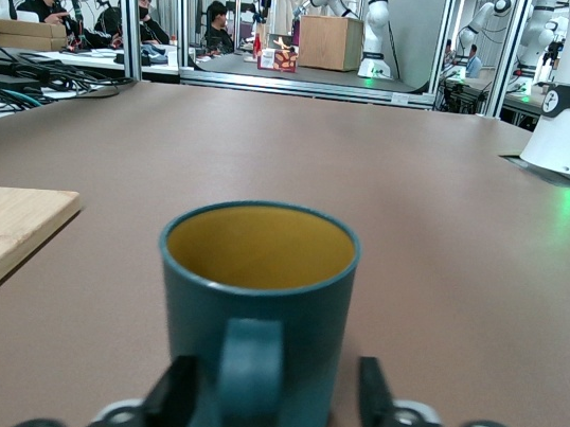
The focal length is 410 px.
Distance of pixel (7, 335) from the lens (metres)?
0.241 m

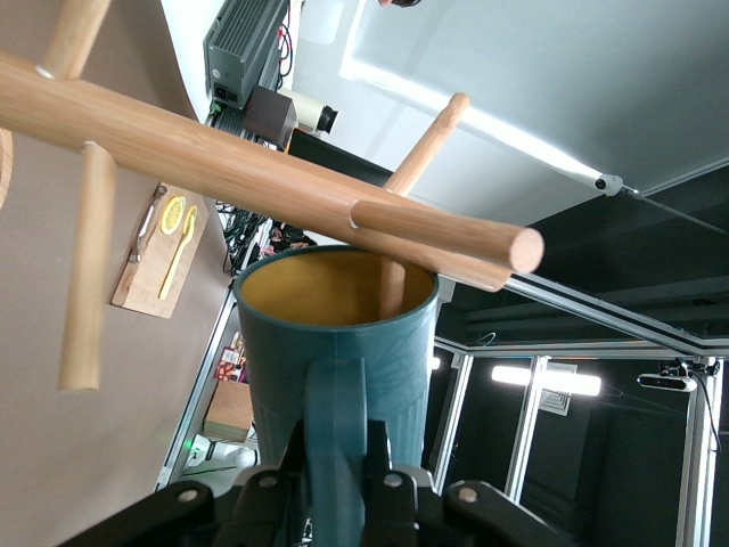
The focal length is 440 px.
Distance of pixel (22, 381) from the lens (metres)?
0.437 m

